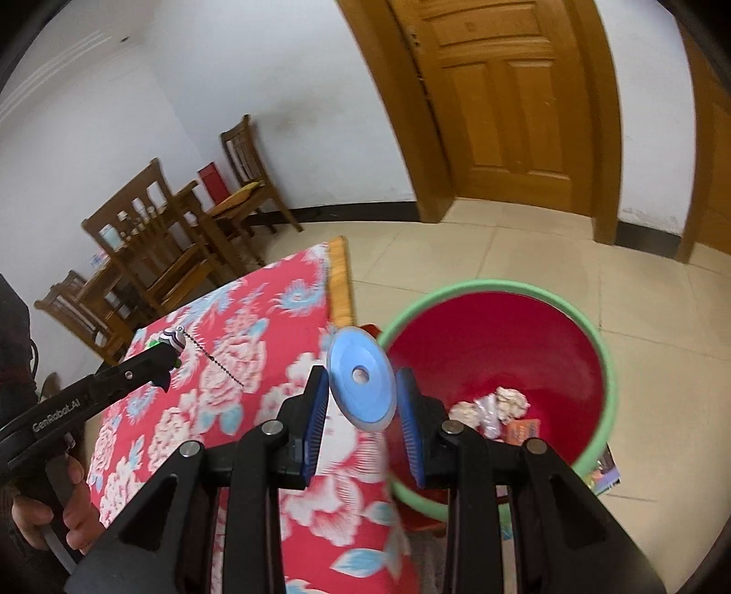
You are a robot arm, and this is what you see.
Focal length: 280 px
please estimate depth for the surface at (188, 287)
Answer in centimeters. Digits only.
109.9
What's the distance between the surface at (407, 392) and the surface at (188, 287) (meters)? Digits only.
1.287
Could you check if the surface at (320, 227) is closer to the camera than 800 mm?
no
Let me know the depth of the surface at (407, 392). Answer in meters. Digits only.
0.101
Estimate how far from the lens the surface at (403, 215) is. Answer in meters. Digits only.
1.475
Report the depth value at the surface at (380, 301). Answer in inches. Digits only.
44.8
